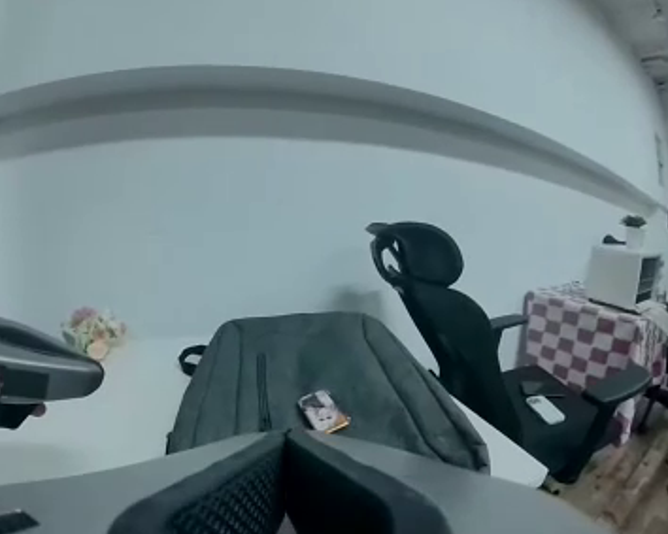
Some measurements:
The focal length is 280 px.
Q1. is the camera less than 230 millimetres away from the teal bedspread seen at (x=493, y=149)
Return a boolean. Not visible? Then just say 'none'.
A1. none

Q2. How far is the spot at (x=70, y=440) to the backpack seen at (x=297, y=380) (millimeters)? Tell me briefly. Not visible? Then just say 'none'.
A2. Roughly 337 millimetres.

